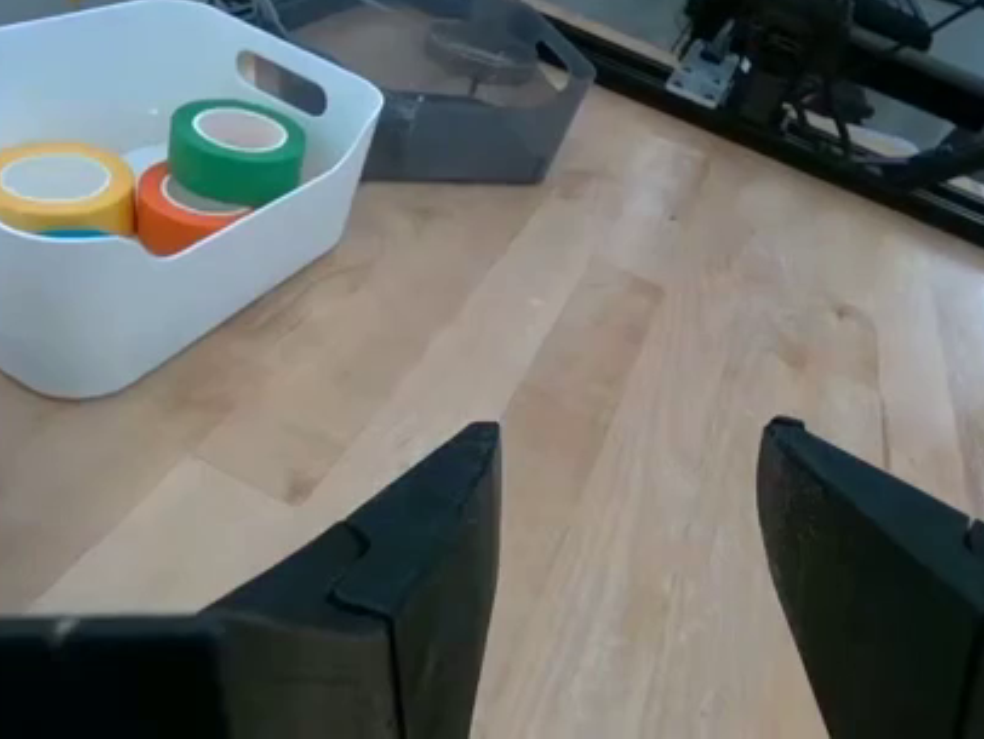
distance, fingertips to the white bin @ x=86, y=306 (centimetres) ... 23
